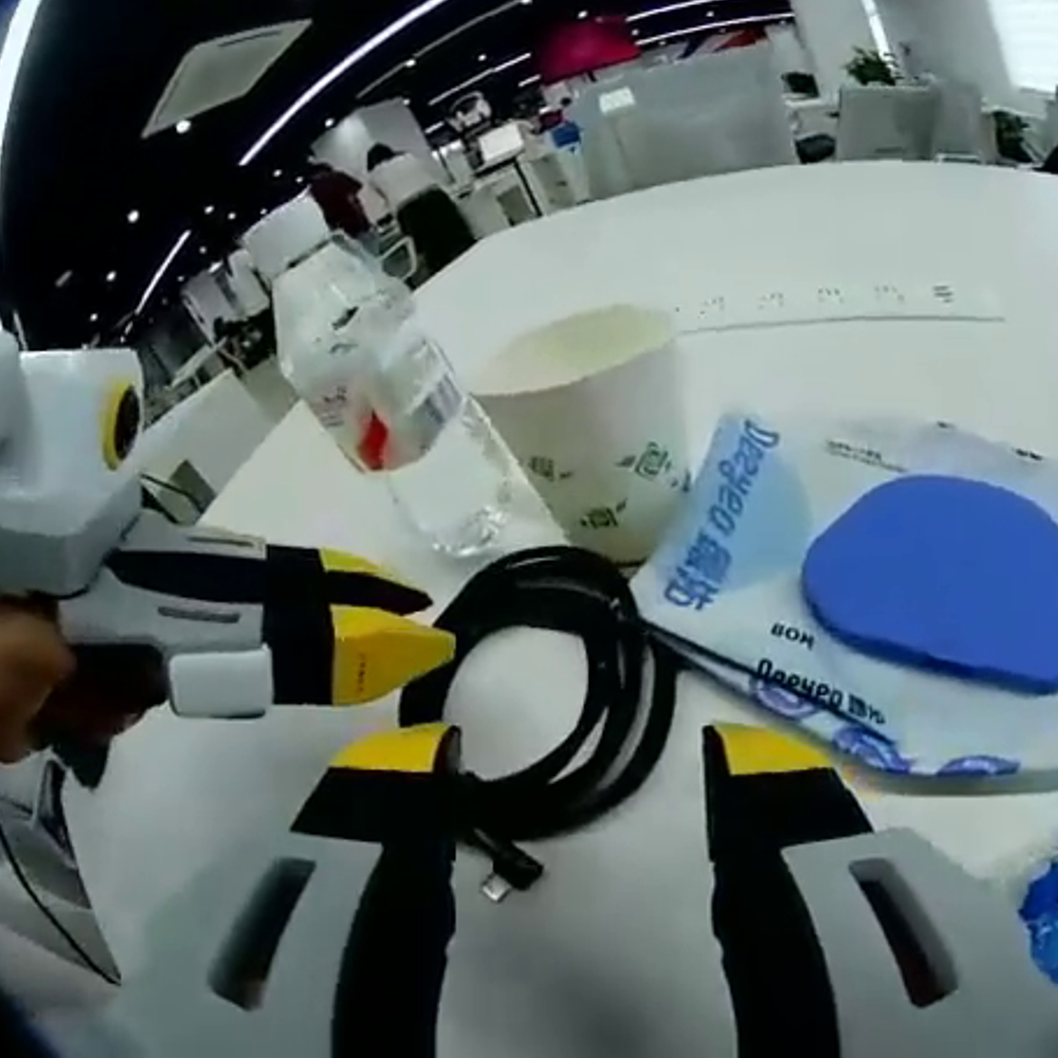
Operator: Would the paper cup go between two walls 4 centimetres apart? (Y/N)
Robot: N.
Operator: Which one's nearer, the bottle or the paper cup?
Robot: Looks like the paper cup.
